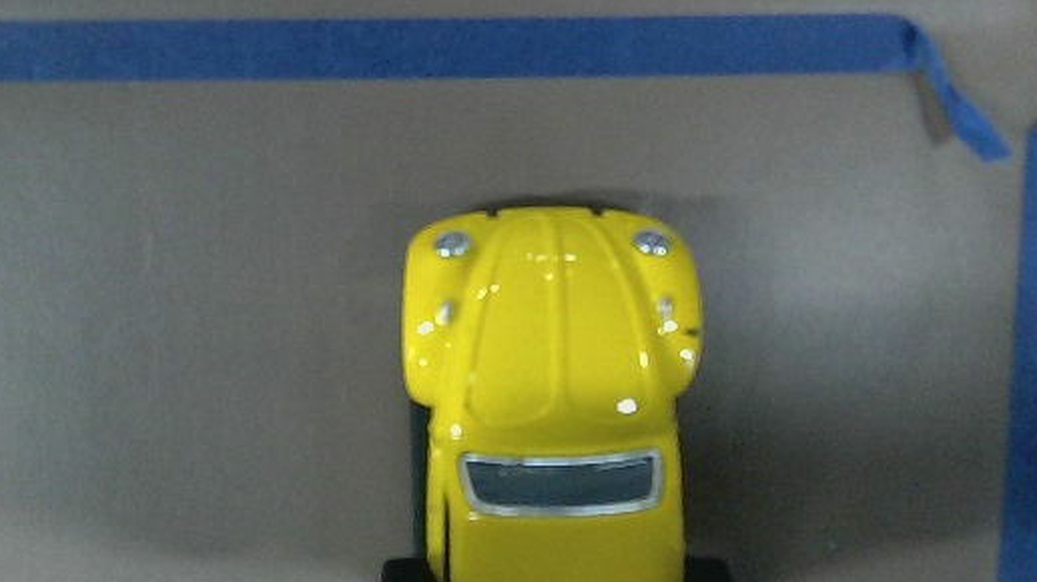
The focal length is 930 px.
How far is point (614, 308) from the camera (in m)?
0.14
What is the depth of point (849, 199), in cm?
16.9
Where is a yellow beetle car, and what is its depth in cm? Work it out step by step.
Pixel: (554, 318)
Endpoints: (426, 478), (680, 478)
Size in pixels = 680 - 426 = 254 px
Real size ≈ 3.9 cm
Depth = focal length · real size / size in pixels = 930 · 3.9 / 254 = 14.3 cm
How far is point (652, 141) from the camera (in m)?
0.17
